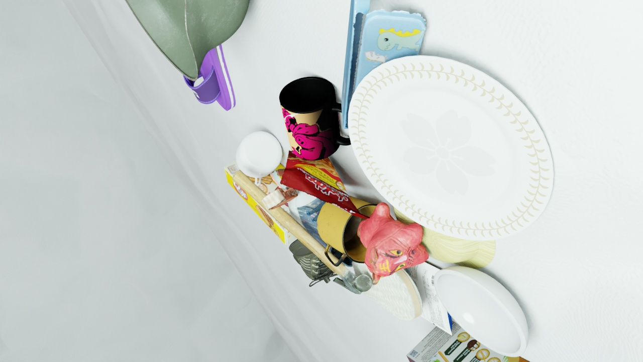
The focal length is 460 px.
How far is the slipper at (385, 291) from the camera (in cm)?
83.0
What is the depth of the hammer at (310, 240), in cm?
88.9
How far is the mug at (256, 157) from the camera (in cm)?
99.3
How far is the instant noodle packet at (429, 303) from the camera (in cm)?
78.3
